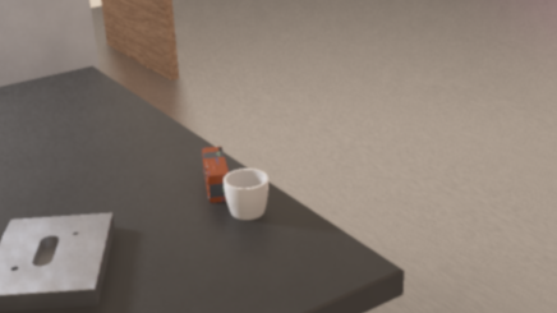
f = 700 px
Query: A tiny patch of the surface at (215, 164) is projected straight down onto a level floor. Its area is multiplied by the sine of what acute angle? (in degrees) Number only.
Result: 90
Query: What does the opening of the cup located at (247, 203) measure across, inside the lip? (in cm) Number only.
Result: 4.1
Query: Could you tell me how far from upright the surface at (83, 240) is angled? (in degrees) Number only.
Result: 89
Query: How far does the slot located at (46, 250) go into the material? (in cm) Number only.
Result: 1.2
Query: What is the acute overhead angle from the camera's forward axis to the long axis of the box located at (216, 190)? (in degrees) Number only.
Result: 10
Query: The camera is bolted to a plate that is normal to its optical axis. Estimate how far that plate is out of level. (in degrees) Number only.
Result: 65
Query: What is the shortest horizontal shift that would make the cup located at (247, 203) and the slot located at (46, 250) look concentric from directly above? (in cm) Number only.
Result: 20.9
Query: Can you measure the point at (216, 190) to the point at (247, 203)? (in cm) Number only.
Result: 5.5
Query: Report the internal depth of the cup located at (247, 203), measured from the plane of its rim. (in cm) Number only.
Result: 3.4
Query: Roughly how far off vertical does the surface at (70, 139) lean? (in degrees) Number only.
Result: 90
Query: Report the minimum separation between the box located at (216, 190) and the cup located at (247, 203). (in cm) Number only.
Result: 0.6
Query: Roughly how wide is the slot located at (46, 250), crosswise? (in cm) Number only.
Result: 1.9
